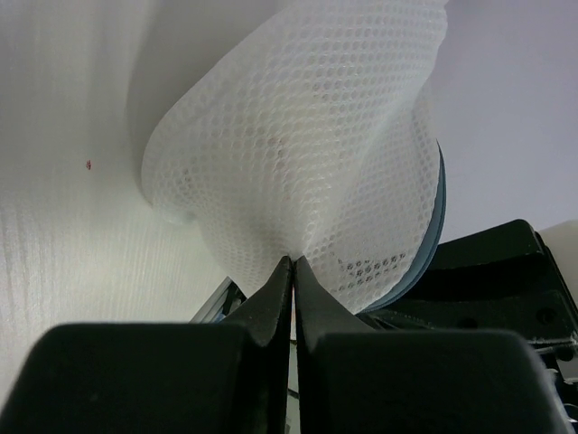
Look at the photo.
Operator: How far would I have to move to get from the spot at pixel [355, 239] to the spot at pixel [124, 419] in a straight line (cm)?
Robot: 12.6 centimetres
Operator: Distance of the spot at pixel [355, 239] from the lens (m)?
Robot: 0.150 metres
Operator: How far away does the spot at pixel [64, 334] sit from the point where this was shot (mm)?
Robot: 36 millimetres
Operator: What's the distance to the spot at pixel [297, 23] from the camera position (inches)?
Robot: 4.7 inches
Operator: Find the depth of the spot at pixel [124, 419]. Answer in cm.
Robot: 3.0 centimetres
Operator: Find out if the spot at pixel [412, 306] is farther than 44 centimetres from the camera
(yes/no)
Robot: no
